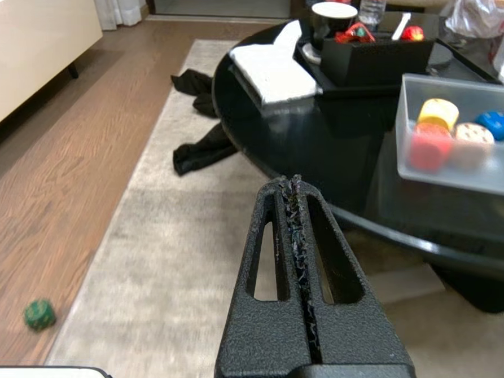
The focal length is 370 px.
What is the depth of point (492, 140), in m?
0.480
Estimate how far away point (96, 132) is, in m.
1.343
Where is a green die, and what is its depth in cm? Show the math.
Pixel: (40, 313)
Edges: (32, 301), (45, 328)
Size in the image = sqrt((45 - 32)**2 + (328 - 301)**2) = 30 px
Physical size ~ 6.3 cm
Depth = focal length * physical size / size in the image = 370 * 6.3 / 30 = 77.7 cm
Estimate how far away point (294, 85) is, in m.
0.643
